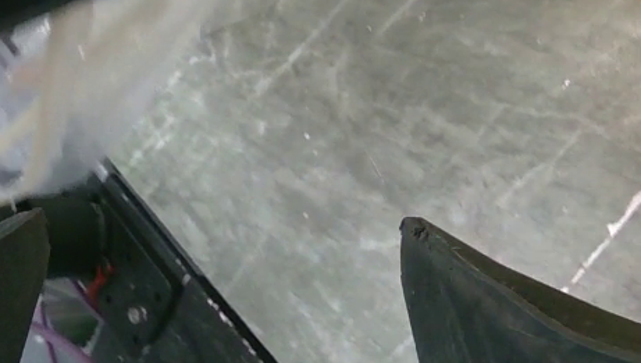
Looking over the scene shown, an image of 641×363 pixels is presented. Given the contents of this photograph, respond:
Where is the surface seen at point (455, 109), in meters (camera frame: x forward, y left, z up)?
(0.294, -0.063, 0.034)

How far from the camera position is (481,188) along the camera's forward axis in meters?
0.287

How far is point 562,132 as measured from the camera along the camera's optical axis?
0.267m

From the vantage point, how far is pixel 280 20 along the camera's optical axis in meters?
0.355

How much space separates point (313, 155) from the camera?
341 millimetres

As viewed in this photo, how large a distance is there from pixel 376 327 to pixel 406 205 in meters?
0.065

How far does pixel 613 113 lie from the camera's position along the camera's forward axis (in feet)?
0.842

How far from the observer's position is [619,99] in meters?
0.255

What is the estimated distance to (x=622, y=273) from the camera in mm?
255

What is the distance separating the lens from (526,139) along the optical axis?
0.905 feet

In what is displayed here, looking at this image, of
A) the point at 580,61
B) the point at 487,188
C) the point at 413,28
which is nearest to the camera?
the point at 580,61

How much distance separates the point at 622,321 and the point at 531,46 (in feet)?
0.675

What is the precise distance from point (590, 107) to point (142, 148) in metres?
0.292

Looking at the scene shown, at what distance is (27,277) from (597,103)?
22.7 cm

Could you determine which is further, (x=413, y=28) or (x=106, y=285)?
(x=106, y=285)

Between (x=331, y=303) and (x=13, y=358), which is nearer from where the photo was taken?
(x=13, y=358)

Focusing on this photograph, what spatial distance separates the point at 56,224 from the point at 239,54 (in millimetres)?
173

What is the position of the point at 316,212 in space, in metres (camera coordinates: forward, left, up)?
(0.340, 0.003, -0.017)

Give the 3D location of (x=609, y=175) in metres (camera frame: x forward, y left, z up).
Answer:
(0.258, -0.115, 0.003)

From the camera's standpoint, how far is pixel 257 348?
0.364 m

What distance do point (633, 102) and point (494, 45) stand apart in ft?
0.203

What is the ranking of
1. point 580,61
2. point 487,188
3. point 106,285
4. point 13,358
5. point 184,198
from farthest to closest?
1. point 106,285
2. point 184,198
3. point 487,188
4. point 580,61
5. point 13,358

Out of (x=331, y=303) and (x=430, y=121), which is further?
(x=331, y=303)
